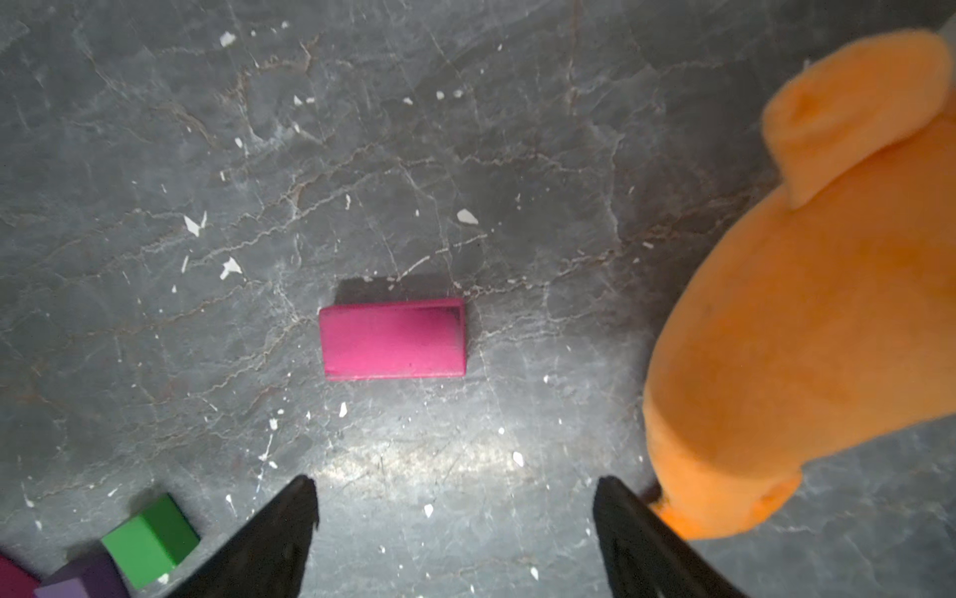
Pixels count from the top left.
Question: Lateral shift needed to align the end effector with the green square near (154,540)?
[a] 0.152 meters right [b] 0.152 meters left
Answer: [b] 0.152 meters left

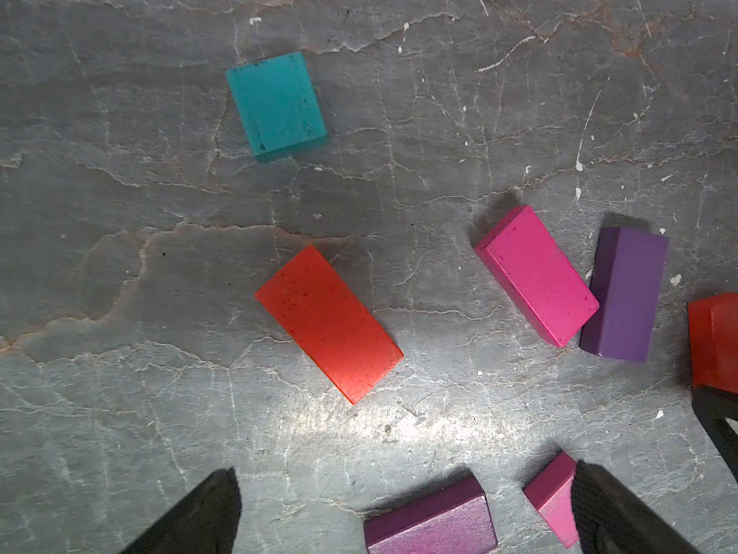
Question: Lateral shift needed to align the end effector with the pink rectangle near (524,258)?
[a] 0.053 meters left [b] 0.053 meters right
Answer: [b] 0.053 meters right

